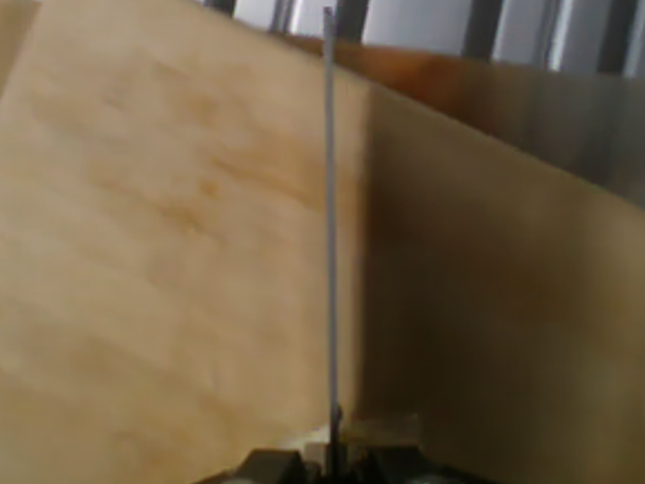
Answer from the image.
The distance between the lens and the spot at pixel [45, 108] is 11.4 inches.
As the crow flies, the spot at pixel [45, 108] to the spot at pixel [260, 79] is 2.4 inches.
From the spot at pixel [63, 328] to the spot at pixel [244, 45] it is 3.8 inches.
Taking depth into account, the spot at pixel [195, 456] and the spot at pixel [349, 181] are 3.5 inches apart.
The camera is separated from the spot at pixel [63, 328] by 11.5 inches.
